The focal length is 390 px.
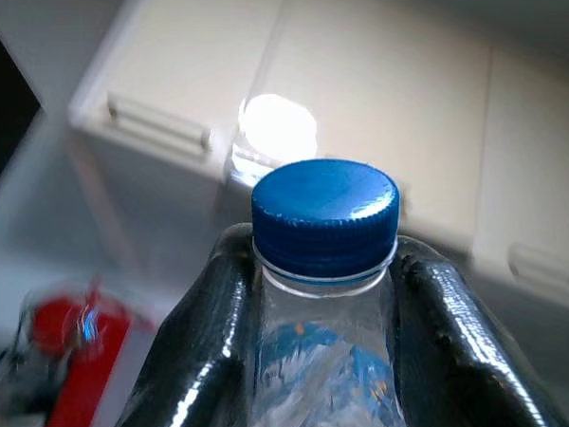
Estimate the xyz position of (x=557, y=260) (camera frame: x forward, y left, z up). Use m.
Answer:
(0.851, -0.617, -0.106)

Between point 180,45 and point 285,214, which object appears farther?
point 180,45

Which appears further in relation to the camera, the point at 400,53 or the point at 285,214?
the point at 400,53

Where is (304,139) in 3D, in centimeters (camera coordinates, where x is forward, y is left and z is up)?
(78.4, -4.2, 15.1)

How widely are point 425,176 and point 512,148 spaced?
26.7 centimetres

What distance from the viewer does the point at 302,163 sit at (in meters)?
0.084

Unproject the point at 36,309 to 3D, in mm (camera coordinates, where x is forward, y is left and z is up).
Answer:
(685, 440, -171)

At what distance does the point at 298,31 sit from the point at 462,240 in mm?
584

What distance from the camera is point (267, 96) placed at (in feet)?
2.612

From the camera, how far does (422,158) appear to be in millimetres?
835

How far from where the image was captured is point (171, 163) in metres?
0.722

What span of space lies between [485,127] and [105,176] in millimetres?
907

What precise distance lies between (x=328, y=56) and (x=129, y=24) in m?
0.428

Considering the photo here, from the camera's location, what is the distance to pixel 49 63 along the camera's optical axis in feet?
2.998

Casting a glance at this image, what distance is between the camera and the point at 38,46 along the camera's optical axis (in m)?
0.915

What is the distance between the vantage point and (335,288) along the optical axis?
0.071 meters

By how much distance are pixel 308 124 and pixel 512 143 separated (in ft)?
1.691

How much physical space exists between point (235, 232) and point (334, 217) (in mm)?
28

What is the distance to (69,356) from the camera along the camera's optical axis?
0.661 m

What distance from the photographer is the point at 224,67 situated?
795 millimetres

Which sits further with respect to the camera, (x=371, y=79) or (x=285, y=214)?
(x=371, y=79)
